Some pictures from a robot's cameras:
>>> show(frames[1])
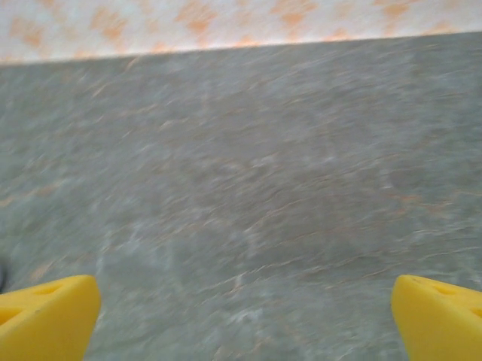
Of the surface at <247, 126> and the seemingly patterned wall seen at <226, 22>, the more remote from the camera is the seemingly patterned wall seen at <226, 22>.
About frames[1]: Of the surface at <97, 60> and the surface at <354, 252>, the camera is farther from the surface at <97, 60>.
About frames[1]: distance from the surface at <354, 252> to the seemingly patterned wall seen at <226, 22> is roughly 373 millimeters
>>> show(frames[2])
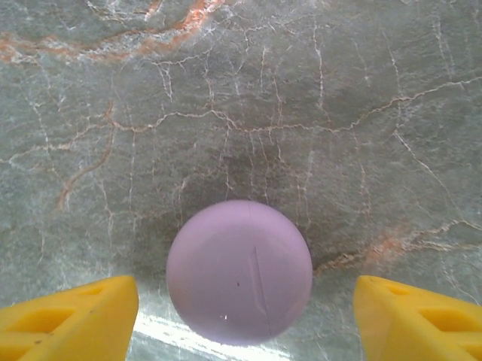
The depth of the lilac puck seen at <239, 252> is 88 millimeters.
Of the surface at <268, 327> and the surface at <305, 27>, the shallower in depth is the surface at <268, 327>.
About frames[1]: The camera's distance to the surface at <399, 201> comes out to 278 millimeters.
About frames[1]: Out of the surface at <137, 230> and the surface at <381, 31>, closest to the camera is the surface at <137, 230>.
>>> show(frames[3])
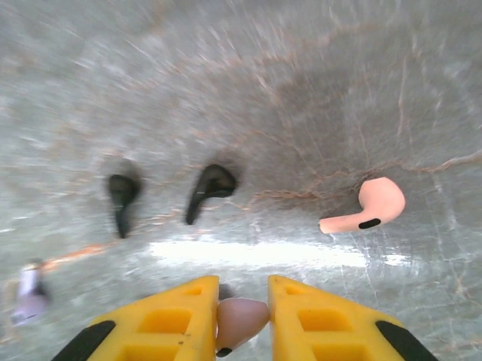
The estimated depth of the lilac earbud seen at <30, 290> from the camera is 166 millimeters.
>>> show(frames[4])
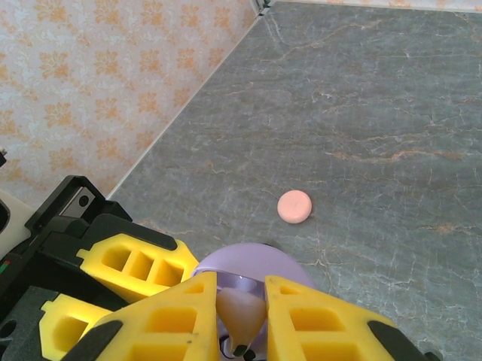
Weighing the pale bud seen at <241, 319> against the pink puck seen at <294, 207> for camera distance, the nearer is the pale bud.
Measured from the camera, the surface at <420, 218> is 356 millimeters away.
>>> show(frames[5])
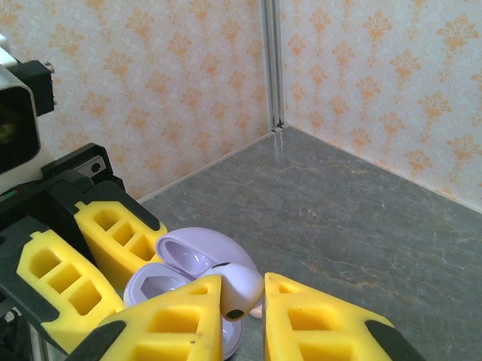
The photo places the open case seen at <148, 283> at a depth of 115 millimeters.
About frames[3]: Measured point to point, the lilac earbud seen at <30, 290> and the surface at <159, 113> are 131 millimeters apart.
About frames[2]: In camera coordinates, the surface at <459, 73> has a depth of 109 millimeters.
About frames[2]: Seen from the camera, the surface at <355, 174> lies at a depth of 111 millimeters.
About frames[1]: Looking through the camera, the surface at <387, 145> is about 314 millimeters away.
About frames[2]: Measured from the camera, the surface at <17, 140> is 111 millimeters away.
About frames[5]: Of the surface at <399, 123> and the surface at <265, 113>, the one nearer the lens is the surface at <399, 123>.
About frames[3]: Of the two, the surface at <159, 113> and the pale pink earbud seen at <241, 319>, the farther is the surface at <159, 113>.
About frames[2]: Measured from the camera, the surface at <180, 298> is 90 millimeters away.
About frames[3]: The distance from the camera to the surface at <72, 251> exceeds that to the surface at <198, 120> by 33 millimeters.
